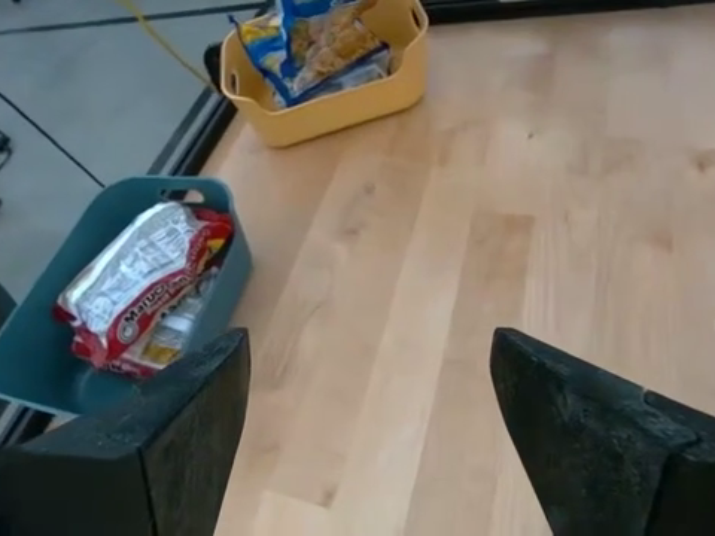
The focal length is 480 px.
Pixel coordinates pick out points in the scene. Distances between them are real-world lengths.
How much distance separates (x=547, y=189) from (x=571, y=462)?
35.6 centimetres

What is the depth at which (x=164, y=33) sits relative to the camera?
267.5 centimetres

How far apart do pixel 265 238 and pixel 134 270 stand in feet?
0.442

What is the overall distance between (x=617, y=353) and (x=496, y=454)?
0.335ft

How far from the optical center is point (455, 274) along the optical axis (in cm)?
37.6

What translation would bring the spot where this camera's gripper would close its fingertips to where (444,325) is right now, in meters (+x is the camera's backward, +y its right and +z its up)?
(-0.244, 0.058, -0.022)

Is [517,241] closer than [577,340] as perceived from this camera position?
No

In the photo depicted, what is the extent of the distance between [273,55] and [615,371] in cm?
39.8

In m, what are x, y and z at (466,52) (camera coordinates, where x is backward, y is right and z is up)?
(-0.530, 0.118, 0.233)

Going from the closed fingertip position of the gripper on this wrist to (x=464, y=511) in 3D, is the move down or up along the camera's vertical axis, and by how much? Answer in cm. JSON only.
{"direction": "down", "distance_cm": 12.2}

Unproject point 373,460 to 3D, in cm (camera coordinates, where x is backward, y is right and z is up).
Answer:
(-31.1, 1.0, -12.4)

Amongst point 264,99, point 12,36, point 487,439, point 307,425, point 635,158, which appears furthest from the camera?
point 12,36

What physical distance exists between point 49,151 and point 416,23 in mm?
2368

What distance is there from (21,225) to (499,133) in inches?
85.64

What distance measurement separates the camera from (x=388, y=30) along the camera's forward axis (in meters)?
0.515

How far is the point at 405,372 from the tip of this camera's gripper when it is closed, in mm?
238

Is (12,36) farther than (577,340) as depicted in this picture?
Yes

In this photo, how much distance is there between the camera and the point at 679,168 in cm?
38.4

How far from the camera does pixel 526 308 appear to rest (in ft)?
1.138

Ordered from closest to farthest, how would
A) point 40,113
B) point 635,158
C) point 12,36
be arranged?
point 635,158
point 40,113
point 12,36

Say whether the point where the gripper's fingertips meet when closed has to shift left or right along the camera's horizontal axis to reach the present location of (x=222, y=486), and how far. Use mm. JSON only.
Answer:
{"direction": "left", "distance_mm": 29}

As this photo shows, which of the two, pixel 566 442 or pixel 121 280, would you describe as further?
pixel 121 280

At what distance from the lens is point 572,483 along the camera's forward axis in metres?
0.080

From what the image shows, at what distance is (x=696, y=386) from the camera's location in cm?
29.4

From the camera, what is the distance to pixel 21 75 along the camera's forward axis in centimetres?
284.4

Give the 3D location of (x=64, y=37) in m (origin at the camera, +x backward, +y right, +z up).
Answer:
(-2.997, -1.885, 1.483)

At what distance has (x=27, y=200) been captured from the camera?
2.063 metres
